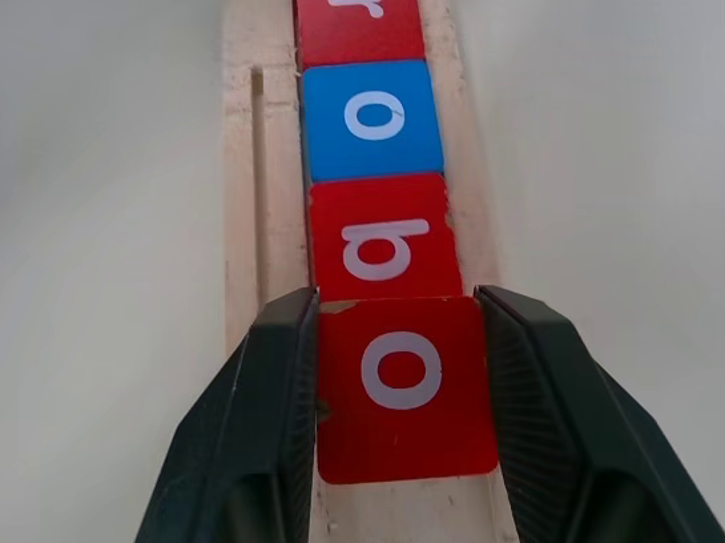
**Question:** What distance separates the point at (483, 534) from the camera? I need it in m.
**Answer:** 0.10 meters.

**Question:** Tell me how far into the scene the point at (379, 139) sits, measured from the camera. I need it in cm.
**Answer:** 13 centimeters.

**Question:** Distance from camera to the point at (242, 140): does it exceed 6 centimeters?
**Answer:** Yes.

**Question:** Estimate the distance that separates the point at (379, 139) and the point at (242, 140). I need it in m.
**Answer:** 0.04 meters.

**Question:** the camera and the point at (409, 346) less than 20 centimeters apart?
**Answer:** Yes.

